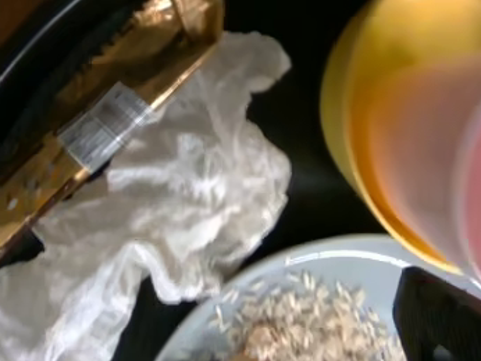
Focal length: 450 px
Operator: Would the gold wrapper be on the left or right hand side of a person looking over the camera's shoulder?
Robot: Left.
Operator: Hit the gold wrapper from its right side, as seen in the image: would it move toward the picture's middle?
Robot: No.
